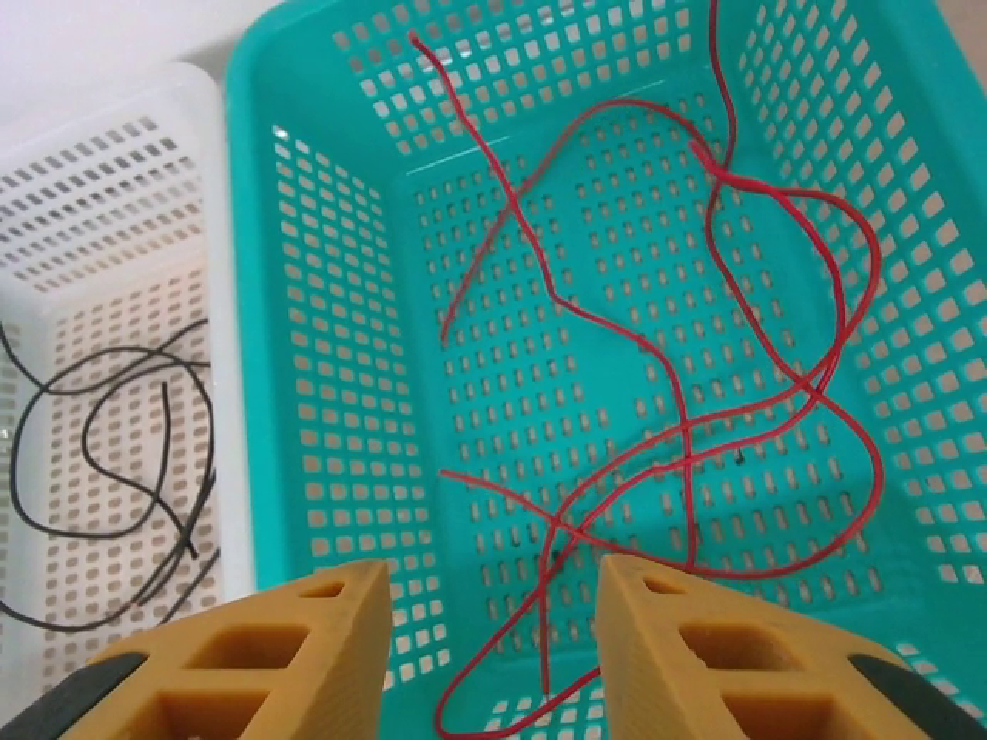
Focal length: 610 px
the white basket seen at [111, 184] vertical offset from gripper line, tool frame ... up by 0.4 in
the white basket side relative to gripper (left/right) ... left
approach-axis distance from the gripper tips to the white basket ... 11.0 in
